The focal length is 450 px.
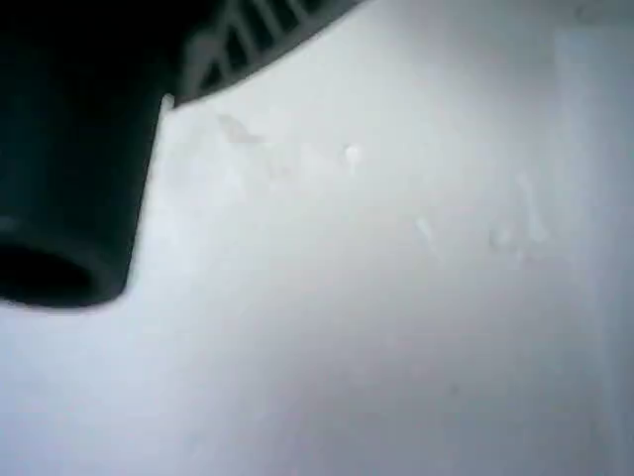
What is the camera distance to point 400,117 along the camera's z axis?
0.105 m

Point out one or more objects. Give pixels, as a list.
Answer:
- black sleeve (69, 178)

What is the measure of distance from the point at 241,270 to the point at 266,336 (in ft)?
0.055

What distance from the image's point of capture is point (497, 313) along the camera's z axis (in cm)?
10.7

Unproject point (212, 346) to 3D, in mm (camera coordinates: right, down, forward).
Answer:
(-23, 27, 106)

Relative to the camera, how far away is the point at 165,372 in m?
0.106

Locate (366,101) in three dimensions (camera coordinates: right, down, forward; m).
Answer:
(0.013, -0.030, 0.104)

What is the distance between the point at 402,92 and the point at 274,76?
3.0cm

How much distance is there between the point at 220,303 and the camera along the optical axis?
105 millimetres

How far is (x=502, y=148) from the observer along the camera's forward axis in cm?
10.5

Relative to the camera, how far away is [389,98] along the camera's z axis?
104mm

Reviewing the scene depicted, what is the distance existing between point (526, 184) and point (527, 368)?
0.143 ft

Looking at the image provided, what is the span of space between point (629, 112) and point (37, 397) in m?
0.154

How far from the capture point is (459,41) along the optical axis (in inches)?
4.11

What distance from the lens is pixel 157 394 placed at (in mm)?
106
